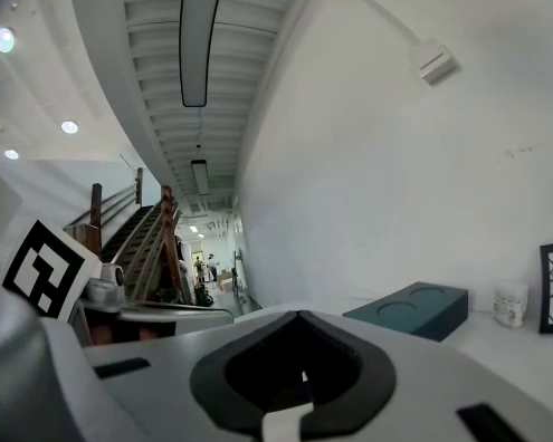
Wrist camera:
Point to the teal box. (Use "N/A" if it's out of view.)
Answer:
<441, 317>
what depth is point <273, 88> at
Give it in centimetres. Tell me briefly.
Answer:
The camera is 109.8 centimetres from point <273, 88>.
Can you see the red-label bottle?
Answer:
no
